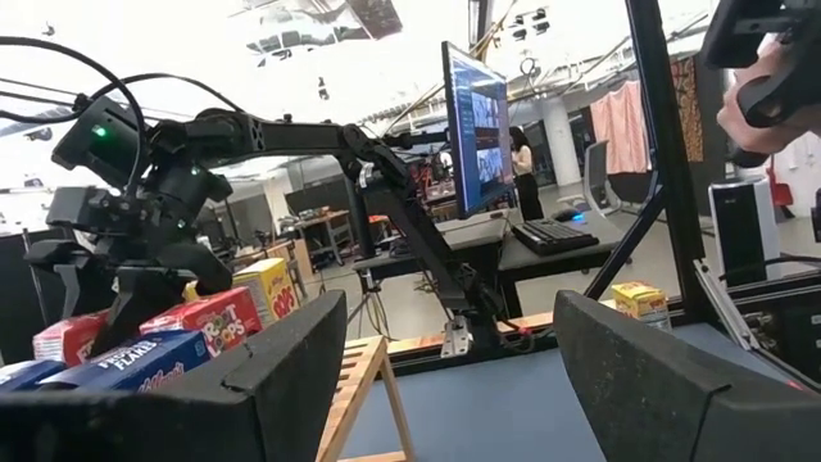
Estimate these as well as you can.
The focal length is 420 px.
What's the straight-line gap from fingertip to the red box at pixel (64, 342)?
0.362 metres
